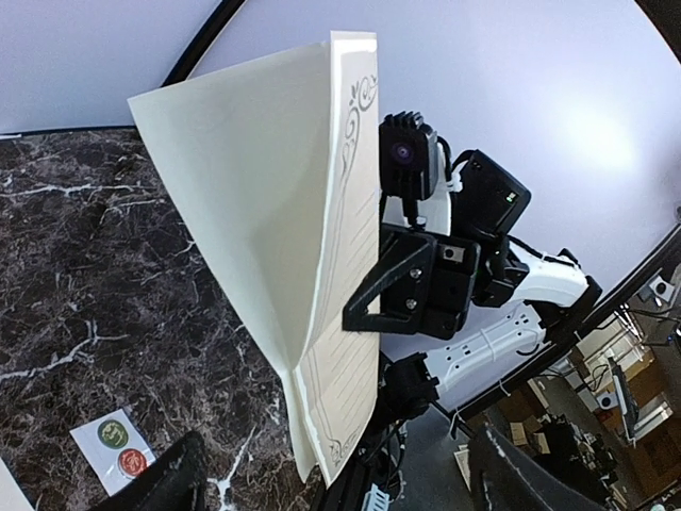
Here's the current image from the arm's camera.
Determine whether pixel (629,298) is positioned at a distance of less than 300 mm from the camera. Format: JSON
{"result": false}

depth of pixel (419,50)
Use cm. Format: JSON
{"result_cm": 59.2}

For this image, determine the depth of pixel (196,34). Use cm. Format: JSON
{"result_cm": 65.7}

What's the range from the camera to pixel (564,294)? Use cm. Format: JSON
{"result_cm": 42.6}

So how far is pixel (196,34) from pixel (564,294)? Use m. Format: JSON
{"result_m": 0.844}

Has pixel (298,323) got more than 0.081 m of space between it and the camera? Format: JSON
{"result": true}

